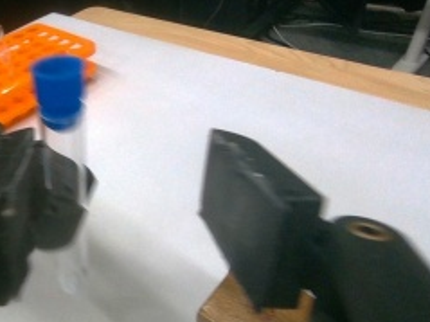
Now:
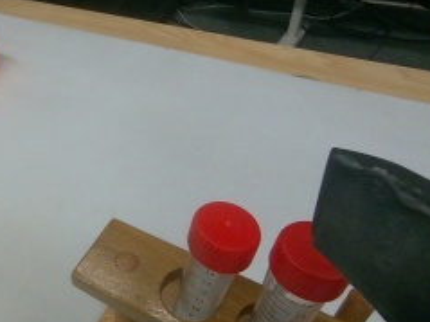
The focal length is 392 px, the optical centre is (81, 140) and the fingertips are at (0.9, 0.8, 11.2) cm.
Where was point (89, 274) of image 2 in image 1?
[218, 315]
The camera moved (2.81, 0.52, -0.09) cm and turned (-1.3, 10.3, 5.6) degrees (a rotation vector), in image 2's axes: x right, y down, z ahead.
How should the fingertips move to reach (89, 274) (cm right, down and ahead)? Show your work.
In image 1: (218, 315)
Lens distortion: small
With the camera's turn undone = (218, 315) rotated by (1.3, -10.3, -5.6) degrees = (157, 286)
Shift in x = 157 - 89 = 68 px
Pixels from centre = 157 - 81 = 76 px
Depth = (focal length * move right - pixels from centre * move ahead) / shift = (392 * 2.81 - 76 * (-0.09)) / 68 = (1101.52 - (-6.84)) / 68 = 1108.36 / 68 = 16.3 cm
Right of the camera = (x - centre x) * depth / focal length = (89 - 81) * 16.3 / 392 = 0.3 cm
Down from the camera = (y - centre y) * depth / focal length = (274 - 140) * 16.3 / 392 = 5.6 cm
Offset = (right, down, depth) - fingertips = (0.3, 5.6, 16.3) - (0.9, 0.8, 11.2) = (-0.6, 4.8, 5.1) cm
Between the fingers? no
